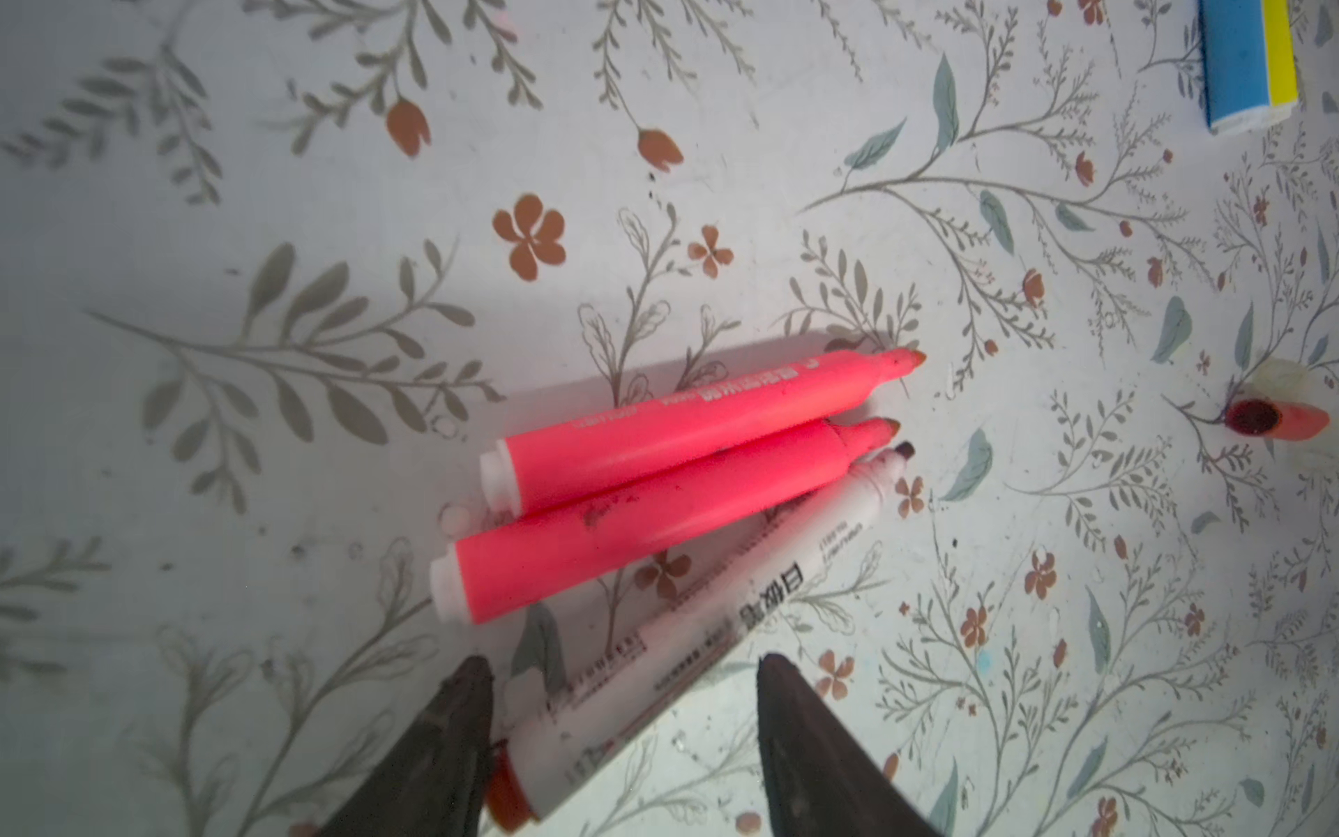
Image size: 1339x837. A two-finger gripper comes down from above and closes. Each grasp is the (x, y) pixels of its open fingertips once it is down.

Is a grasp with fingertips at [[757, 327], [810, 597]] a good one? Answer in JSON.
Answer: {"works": true}

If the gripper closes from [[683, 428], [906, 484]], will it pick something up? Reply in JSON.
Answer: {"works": false, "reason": "finger_hits_object"}

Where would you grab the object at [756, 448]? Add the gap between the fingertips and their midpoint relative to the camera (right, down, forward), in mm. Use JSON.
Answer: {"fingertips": [[693, 336], [754, 643]], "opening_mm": 74, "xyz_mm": [23, 19, 116]}

